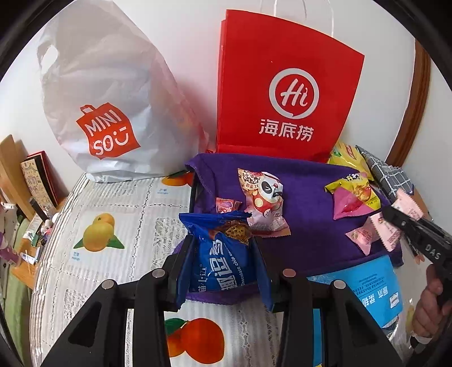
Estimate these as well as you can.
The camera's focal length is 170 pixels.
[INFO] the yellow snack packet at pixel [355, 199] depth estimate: 0.224 m
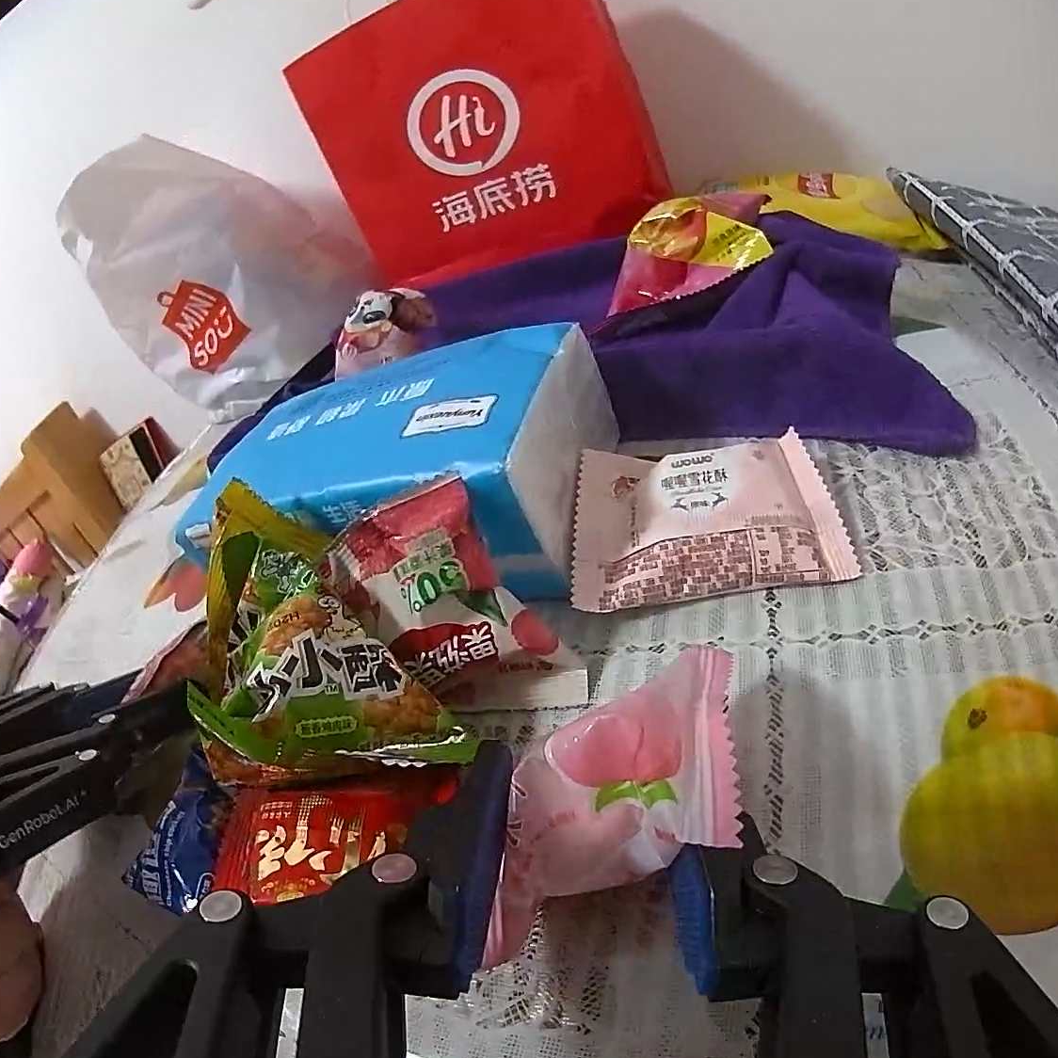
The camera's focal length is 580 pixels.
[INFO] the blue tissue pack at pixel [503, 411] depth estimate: 0.145 m
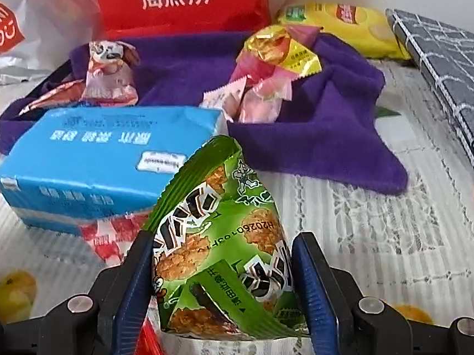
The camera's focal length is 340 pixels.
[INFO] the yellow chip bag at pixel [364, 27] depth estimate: 0.400 m
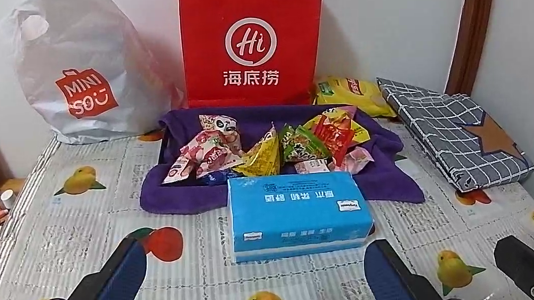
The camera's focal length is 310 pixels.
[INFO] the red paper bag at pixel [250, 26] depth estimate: 0.470 m
